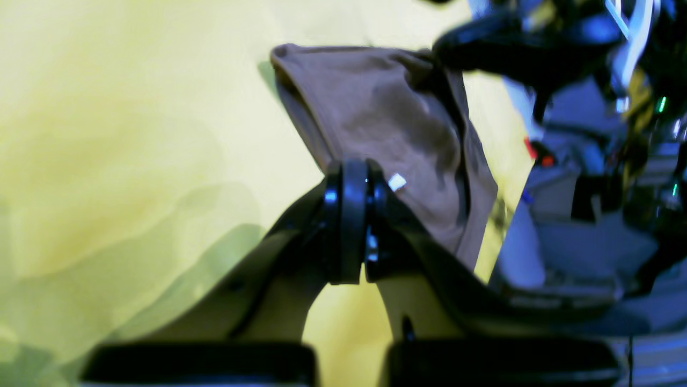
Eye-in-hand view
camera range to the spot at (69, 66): 12.8 cm
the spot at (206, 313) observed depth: 5.7 cm
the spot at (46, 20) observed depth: 12.5 cm
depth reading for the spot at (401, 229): 8.4 cm
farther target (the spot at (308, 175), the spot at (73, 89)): the spot at (308, 175)
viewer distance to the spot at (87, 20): 13.5 cm
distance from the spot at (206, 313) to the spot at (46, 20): 16.1 cm
